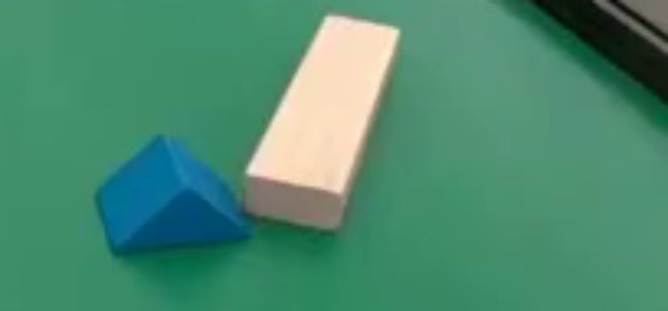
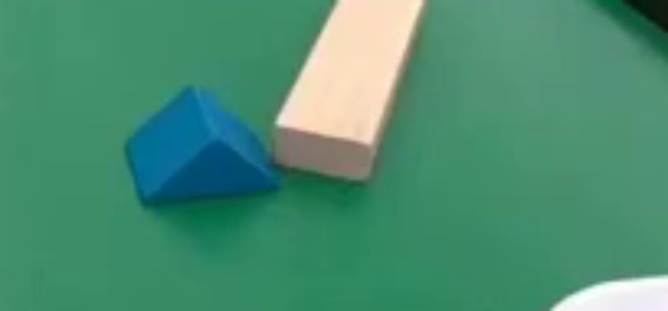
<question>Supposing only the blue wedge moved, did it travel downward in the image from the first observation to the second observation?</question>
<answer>no</answer>
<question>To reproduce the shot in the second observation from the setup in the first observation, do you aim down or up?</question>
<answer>down</answer>
